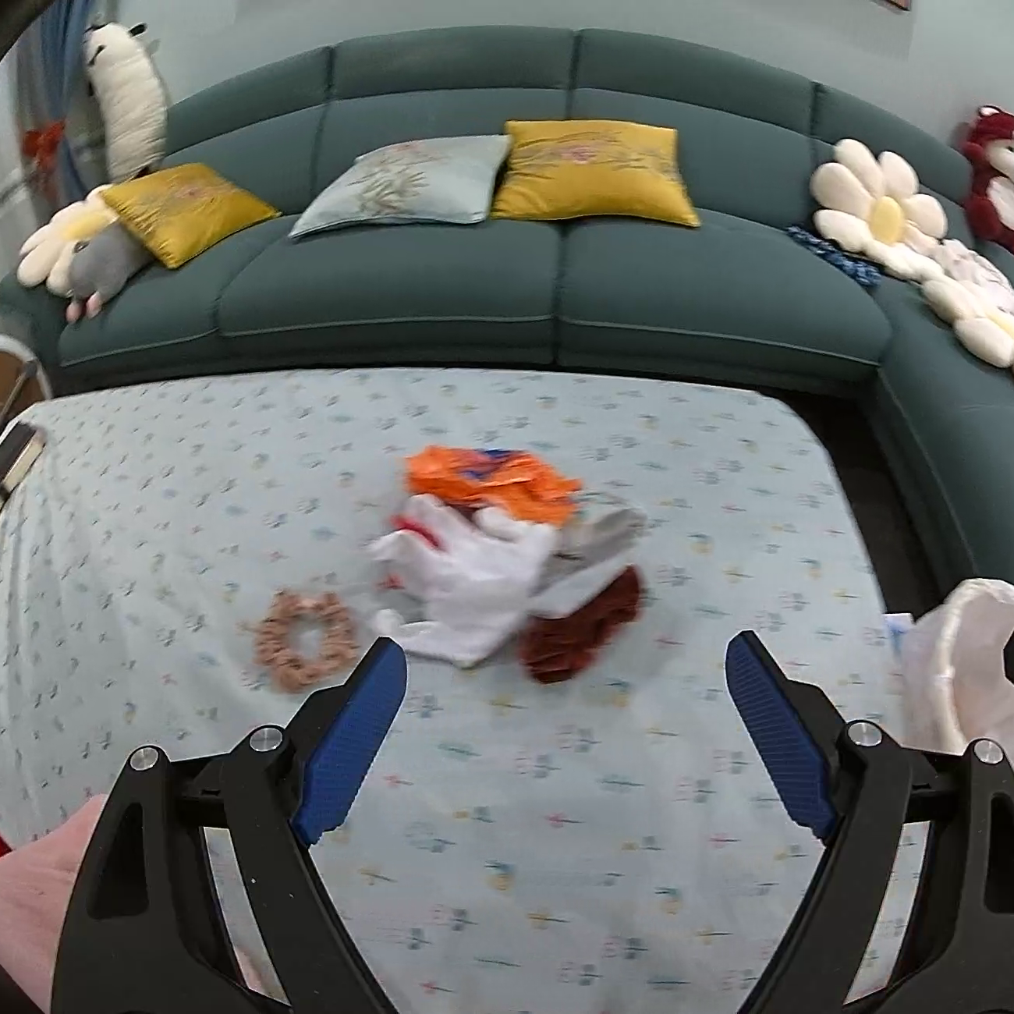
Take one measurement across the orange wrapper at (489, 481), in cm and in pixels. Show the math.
Actual size ≈ 12.7 cm
Opposite edges: (406, 469), (576, 494)
Apparent size = √((576 − 406)² + (494 − 469)²) = 172 px
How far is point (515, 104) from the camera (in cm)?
94.0
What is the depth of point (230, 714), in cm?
24.1
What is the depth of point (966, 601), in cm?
29.9
